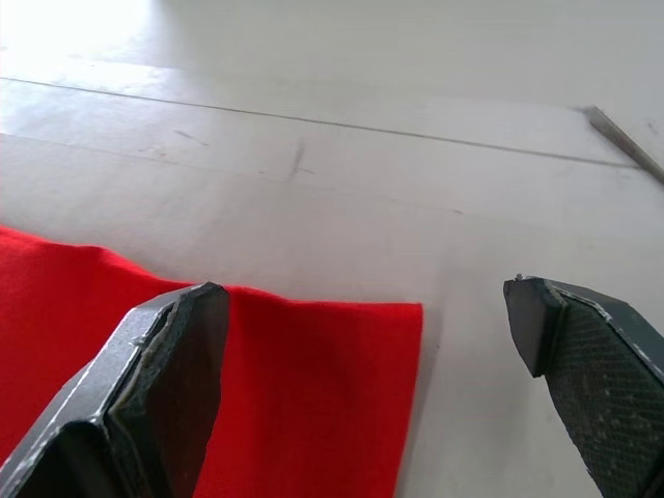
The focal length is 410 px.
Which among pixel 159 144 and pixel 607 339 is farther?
pixel 159 144

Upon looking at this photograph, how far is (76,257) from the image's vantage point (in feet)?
0.45

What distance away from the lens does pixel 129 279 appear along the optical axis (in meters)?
0.13

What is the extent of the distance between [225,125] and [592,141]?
150 millimetres

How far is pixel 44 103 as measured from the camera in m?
0.21

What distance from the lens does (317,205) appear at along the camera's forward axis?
0.493 feet

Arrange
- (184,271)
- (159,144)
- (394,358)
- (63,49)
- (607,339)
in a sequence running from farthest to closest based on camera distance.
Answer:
1. (63,49)
2. (159,144)
3. (184,271)
4. (394,358)
5. (607,339)

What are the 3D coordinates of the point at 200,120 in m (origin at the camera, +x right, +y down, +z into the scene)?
(-0.059, -0.057, 0.185)

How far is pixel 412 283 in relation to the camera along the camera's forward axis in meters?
0.13

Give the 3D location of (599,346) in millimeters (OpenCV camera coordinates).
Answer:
(47, 17, 69)

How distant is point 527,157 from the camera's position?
15.2 cm

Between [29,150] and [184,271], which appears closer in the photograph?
[184,271]

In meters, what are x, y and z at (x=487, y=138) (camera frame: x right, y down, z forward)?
(0.061, -0.042, 0.159)

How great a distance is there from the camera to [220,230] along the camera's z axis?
0.491 ft

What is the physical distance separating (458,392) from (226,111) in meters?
0.15

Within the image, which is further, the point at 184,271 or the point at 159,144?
the point at 159,144

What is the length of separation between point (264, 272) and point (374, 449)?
0.211 feet

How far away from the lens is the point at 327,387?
108mm

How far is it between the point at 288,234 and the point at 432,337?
0.06 meters

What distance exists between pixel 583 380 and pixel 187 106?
188mm

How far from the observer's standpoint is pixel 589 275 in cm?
12.3

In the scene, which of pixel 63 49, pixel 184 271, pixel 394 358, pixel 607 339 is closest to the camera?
pixel 607 339

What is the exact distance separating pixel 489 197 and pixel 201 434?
118 mm
